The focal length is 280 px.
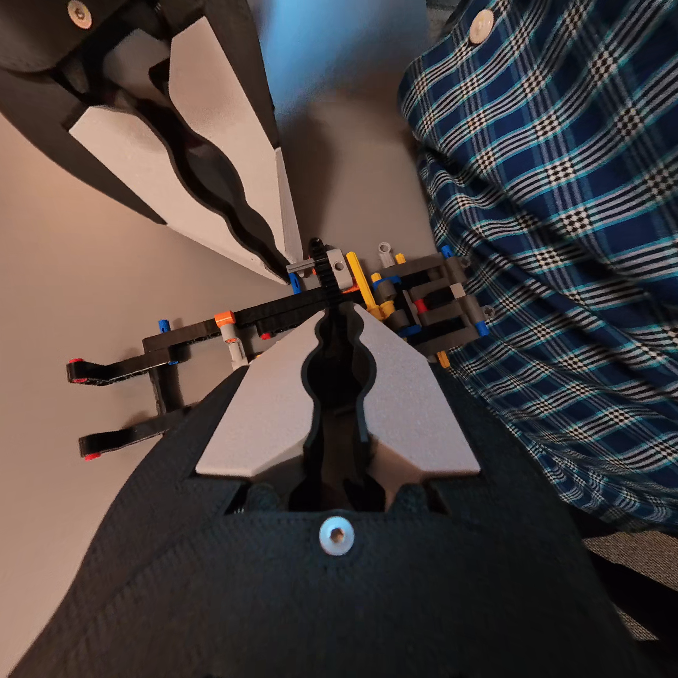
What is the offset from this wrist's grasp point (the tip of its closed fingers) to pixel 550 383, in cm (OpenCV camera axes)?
(11.8, 4.0, 0.7)

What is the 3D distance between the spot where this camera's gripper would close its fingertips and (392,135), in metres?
0.17

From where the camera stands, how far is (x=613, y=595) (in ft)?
0.83

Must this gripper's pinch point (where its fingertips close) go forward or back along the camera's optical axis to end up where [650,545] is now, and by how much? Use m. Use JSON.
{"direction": "forward", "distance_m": 0.522}

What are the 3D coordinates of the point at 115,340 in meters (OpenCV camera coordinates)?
(-0.127, 0.001, 0.161)

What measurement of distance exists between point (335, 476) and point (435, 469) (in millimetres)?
99

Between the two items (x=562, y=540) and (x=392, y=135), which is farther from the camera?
(x=392, y=135)

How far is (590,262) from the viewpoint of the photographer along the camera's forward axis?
0.11 m

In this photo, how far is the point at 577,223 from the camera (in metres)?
0.10

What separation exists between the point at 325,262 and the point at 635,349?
13.9cm

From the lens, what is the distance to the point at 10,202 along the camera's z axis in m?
0.18

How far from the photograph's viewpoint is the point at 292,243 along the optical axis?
0.15m

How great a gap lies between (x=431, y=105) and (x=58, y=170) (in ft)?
0.79

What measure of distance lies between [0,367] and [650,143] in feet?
0.94

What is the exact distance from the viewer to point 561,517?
0.181 feet

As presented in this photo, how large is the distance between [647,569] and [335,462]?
974mm

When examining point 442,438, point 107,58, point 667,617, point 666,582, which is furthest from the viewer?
point 666,582

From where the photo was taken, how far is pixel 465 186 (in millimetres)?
149

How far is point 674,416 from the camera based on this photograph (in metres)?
0.12

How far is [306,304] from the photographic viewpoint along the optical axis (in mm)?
161

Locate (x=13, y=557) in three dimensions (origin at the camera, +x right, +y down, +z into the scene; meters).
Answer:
(-0.147, 0.098, 0.128)

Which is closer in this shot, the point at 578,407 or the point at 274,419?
the point at 274,419

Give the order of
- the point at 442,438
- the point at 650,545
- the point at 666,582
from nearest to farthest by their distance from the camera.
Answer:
the point at 442,438
the point at 666,582
the point at 650,545

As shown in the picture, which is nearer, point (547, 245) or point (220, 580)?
point (220, 580)

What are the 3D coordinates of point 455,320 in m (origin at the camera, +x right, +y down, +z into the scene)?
(0.066, -0.011, 0.162)

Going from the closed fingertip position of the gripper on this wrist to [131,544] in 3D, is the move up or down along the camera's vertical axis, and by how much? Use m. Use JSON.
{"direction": "down", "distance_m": 0.053}

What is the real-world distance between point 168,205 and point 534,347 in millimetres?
189
